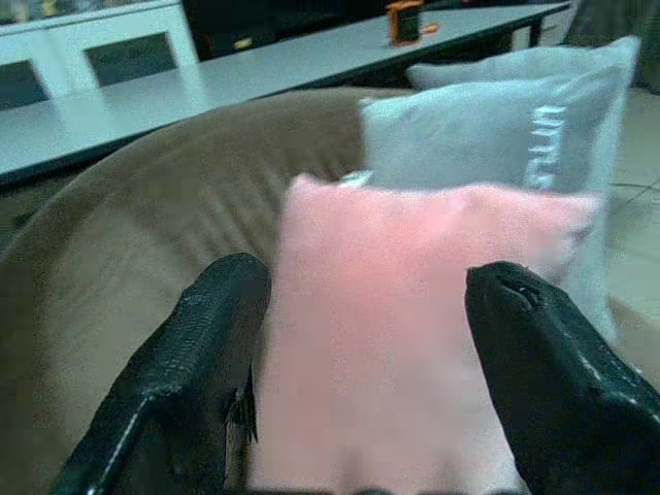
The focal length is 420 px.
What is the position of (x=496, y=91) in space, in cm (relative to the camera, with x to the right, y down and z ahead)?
(16.9, -16.4, 43.7)

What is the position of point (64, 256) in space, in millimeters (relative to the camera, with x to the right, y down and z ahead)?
(-283, 9, 437)

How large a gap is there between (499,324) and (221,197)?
0.532 metres

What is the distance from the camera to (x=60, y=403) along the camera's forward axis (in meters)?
0.345

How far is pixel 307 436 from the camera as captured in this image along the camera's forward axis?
362 millimetres

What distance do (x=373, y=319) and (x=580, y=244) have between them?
0.153 meters

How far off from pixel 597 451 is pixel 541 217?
250 mm

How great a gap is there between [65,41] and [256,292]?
4.241 ft

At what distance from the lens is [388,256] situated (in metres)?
0.323

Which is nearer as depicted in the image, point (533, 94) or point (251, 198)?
point (533, 94)

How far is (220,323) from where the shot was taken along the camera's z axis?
0.228ft

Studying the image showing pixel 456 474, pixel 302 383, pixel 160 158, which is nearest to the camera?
pixel 456 474

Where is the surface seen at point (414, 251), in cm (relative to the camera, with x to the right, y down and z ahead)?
(5.9, 0.2, 31.2)

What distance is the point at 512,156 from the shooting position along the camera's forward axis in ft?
1.358

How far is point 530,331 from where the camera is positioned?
73 mm

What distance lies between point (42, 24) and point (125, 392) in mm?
1308

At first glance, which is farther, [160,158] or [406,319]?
[160,158]

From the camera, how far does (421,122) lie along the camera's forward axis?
468 mm

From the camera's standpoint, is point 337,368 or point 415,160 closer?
point 337,368

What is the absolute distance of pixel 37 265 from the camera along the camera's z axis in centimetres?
42.5

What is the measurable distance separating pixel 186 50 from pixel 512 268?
4.504 ft

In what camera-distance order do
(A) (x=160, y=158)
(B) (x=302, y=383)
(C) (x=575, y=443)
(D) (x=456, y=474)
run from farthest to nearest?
(A) (x=160, y=158) > (B) (x=302, y=383) > (D) (x=456, y=474) > (C) (x=575, y=443)

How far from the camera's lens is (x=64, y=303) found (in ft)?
1.321
